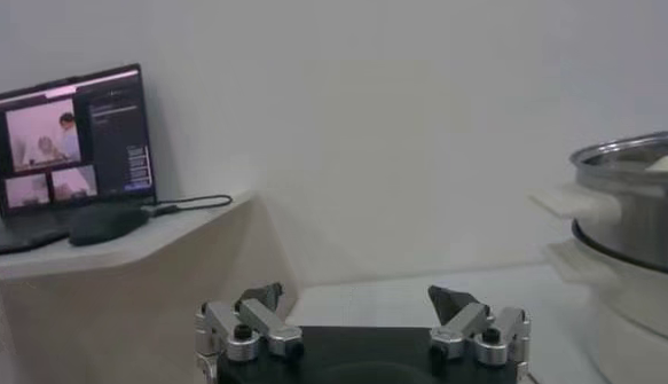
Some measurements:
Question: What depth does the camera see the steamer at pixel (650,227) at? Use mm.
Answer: 265

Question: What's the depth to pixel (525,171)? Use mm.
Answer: 613

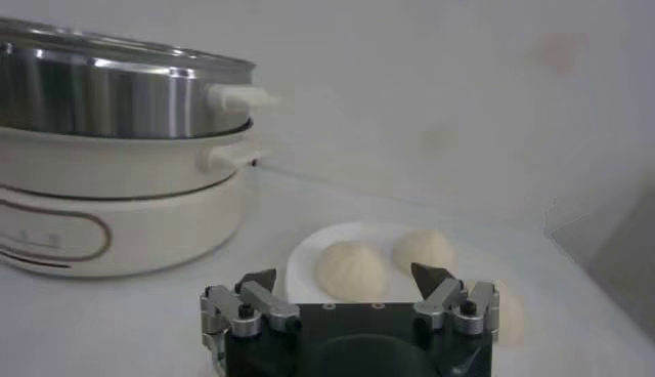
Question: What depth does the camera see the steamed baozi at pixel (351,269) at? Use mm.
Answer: 360

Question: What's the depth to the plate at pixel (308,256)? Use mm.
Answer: 400

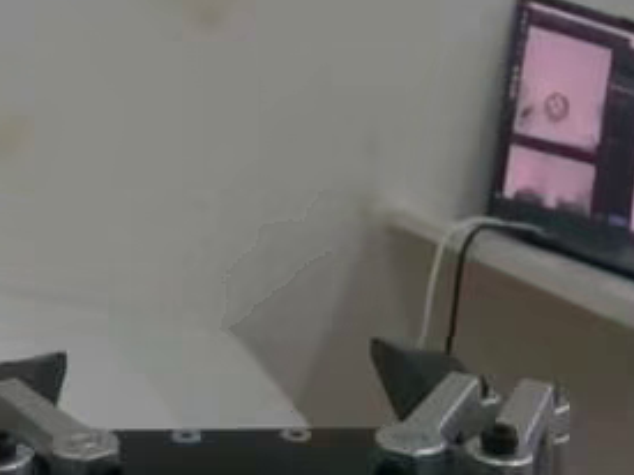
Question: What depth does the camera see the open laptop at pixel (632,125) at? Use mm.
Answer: 913

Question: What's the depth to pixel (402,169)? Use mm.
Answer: 845

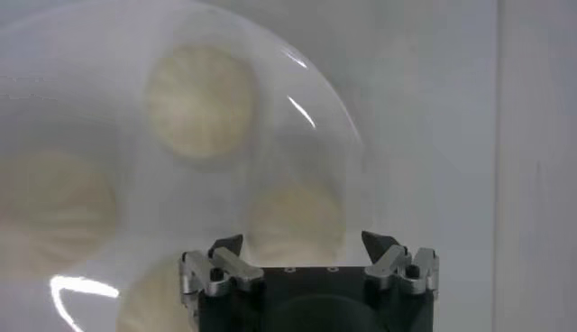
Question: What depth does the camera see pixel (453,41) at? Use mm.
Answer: 333

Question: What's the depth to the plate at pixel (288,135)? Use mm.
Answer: 252

